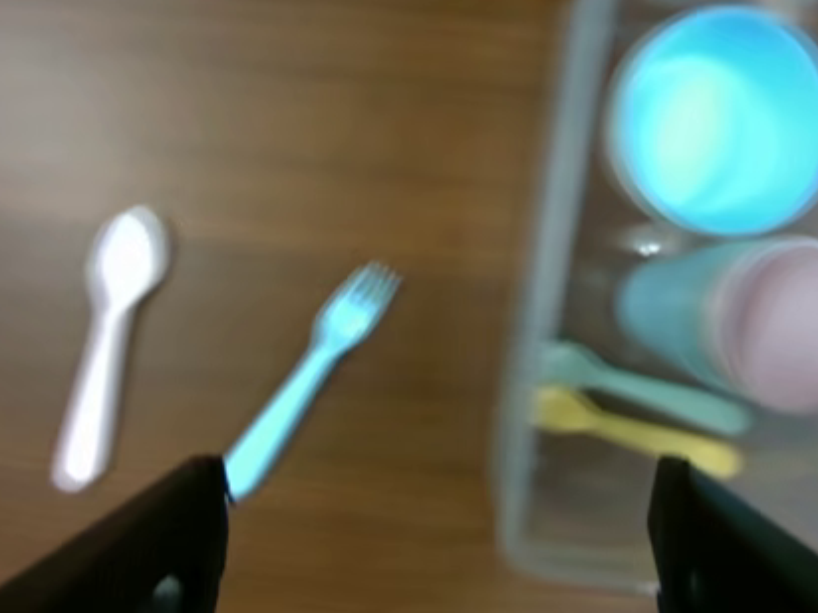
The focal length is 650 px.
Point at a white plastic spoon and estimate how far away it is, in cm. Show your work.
Location: (128, 264)
Edge pixels: (59, 486), (144, 207)
Size in the image = √((144 − 59)² + (486 − 207)²) = 292 px
True size ≈ 16.6 cm
Distance from the camera = focal length × true size ÷ size in the image = 650 × 16.6 ÷ 292 = 37.0 cm
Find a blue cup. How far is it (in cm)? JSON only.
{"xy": [727, 110], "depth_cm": 38.2}
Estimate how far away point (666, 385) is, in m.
0.398
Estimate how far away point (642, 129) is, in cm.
36.0
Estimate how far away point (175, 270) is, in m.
0.368
